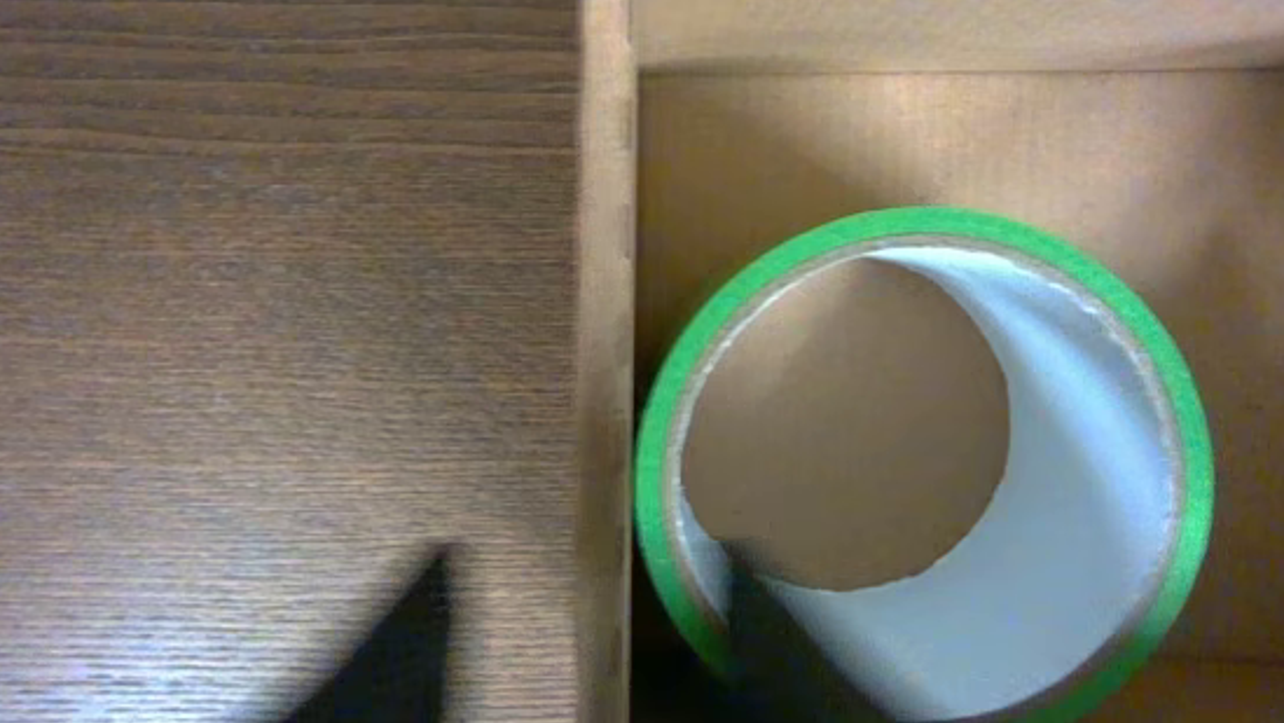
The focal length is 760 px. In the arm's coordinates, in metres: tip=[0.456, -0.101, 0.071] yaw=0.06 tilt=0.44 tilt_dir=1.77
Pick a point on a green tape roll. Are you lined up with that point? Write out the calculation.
Green tape roll: pixel (1072, 328)
Where the gripper would land: (590, 577)
Offset right in the picture ≈ 0.078 m
Offset up in the picture ≈ 0.030 m
Picture right, in the arm's axes = (cos(yaw), sin(yaw)) = (cos(0.06), sin(0.06)) = (0.998, 0.060)
Picture up, in the arm's axes = (-sin(yaw), cos(yaw)) = (-0.060, 0.998)
Move = offset right × picture right + offset up × picture up = 0.078 × (0.998, 0.060) + 0.030 × (-0.060, 0.998) = (0.076, 0.035) m
Goal = tip + move = (0.456, -0.101) + (0.076, 0.035) = (0.532, -0.066) m
Distance to move = √(0.076² + 0.035²) = 0.084 m
Lined up (within 0.02 m)? 0.084 ≥ 0.02, so no
